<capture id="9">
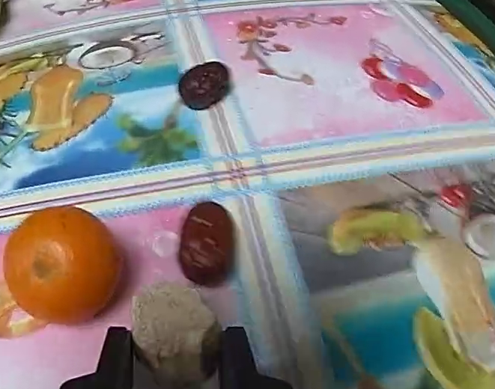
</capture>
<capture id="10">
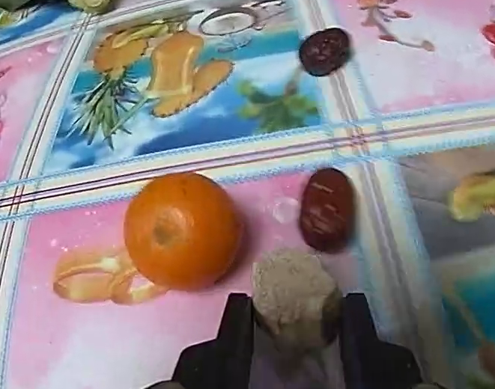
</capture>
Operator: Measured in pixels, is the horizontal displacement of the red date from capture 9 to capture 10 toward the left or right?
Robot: right
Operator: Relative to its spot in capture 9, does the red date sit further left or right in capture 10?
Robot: right
